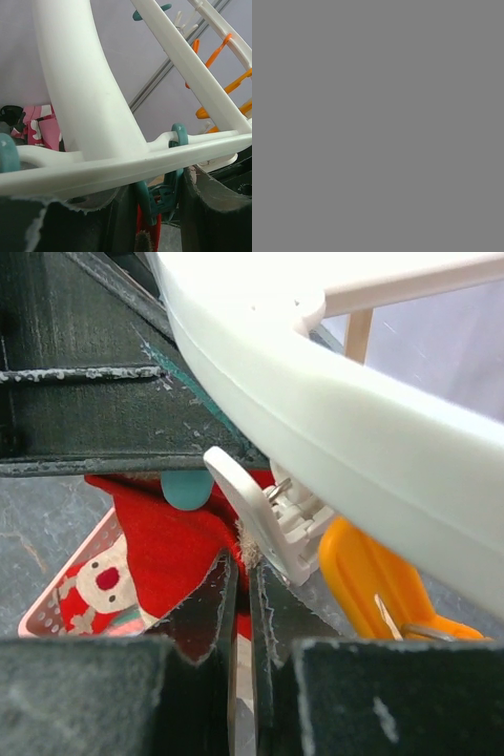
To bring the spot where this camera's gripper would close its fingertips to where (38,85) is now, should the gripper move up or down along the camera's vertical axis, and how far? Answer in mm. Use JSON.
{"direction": "up", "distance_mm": 118}

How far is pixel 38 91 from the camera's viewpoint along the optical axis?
1.998 feet

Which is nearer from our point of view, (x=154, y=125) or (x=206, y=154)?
(x=206, y=154)

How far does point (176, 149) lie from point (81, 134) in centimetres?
4.2

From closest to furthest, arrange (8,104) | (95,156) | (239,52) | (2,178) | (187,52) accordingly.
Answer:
(2,178)
(95,156)
(187,52)
(239,52)
(8,104)

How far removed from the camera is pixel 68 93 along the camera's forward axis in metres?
0.11

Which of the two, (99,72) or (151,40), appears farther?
(151,40)

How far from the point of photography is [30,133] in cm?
54.5

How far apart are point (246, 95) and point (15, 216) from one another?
710mm

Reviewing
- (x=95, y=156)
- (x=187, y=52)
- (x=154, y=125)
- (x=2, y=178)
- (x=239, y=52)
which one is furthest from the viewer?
(x=154, y=125)

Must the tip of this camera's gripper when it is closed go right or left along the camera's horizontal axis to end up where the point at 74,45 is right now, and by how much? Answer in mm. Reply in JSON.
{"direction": "left", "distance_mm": 46}

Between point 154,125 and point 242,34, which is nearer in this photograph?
point 242,34

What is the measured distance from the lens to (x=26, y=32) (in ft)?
1.54

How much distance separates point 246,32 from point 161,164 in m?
0.68

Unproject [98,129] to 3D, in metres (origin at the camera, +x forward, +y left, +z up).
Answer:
(0.100, 0.011, -0.002)

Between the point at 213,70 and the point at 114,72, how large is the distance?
0.31 meters

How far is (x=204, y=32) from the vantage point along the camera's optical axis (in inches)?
27.41

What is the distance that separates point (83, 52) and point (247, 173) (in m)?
0.14

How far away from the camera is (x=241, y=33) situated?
2.044 ft

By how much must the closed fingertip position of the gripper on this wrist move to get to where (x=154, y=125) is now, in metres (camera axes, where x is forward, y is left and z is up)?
(0.706, -0.089, 0.020)

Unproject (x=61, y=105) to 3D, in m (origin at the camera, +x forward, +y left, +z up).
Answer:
(0.108, 0.029, 0.009)

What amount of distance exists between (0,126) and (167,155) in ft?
1.85

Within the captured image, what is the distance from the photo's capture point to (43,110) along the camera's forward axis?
61.2cm

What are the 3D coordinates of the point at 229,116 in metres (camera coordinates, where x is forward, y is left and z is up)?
(0.128, -0.062, 0.006)

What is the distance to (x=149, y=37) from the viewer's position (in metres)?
0.65

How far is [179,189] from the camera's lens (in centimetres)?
10.5

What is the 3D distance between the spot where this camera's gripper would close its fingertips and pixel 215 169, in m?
0.06
